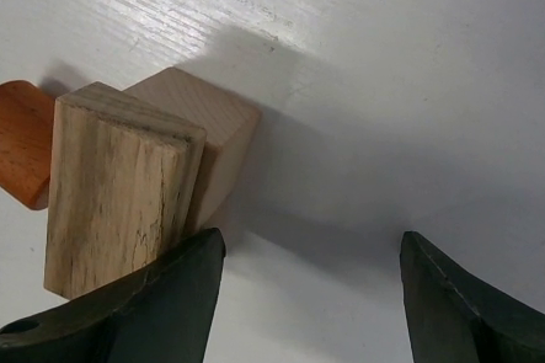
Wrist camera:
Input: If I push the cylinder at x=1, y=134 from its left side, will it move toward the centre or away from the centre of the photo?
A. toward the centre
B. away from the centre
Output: A.
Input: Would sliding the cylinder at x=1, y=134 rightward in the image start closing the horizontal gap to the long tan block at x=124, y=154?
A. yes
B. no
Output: A.
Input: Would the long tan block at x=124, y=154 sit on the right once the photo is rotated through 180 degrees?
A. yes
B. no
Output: A.
